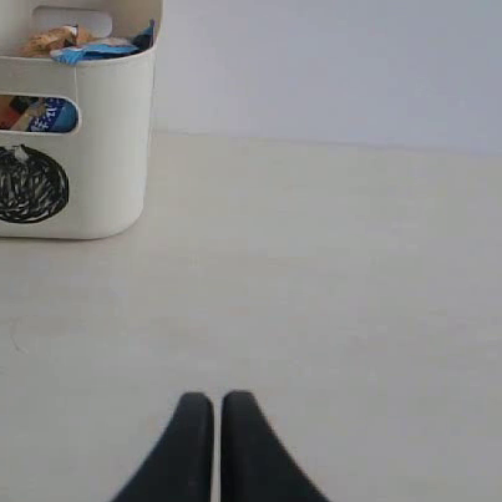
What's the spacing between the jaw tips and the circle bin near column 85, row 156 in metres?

About 0.341 m.

